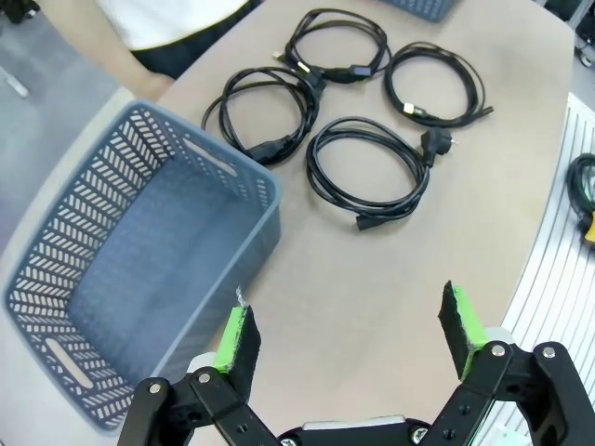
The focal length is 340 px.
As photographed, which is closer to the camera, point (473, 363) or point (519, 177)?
point (473, 363)

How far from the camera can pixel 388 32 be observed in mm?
515

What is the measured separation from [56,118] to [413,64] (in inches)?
84.17

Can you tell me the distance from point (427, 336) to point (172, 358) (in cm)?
28.7

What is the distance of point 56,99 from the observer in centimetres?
172.1

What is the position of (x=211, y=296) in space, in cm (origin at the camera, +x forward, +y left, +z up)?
(27.9, 7.5, -5.9)

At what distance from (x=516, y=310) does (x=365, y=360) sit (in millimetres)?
339

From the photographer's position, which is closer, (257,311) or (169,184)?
(257,311)

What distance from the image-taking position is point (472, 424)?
63mm

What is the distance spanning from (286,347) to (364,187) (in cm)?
22.3

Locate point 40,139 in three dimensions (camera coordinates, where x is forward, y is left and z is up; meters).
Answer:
(1.636, 1.633, 0.561)

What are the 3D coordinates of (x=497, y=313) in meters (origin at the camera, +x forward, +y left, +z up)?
(0.375, -0.258, -0.110)

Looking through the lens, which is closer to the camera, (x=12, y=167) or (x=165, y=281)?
(x=165, y=281)

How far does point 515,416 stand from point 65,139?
2.29 metres

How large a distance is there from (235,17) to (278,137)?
0.29m

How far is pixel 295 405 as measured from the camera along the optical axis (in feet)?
1.17

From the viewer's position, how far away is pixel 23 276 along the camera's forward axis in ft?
1.00

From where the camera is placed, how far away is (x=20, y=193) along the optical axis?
1.54 meters

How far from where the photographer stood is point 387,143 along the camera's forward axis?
44.1cm

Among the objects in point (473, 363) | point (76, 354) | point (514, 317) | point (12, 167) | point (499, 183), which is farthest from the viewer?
point (12, 167)

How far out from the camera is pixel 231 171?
1.178 feet

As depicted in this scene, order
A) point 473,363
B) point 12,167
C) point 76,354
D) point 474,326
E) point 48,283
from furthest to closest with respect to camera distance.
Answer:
point 12,167 > point 48,283 > point 76,354 > point 474,326 > point 473,363

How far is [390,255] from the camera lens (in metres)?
0.40
